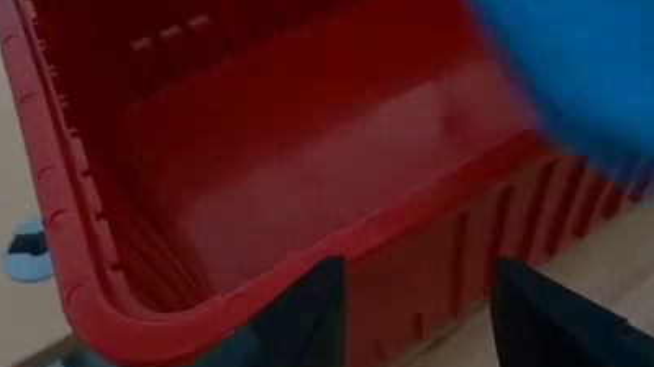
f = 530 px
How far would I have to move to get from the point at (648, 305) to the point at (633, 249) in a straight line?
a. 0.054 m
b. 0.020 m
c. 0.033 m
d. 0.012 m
a. 0.054 m

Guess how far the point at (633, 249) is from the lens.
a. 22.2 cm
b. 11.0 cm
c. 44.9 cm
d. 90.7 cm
c. 44.9 cm

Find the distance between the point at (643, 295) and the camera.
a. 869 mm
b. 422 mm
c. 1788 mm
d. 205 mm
b. 422 mm

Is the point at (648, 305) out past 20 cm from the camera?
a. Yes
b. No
a. Yes

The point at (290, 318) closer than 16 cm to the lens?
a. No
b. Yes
b. Yes

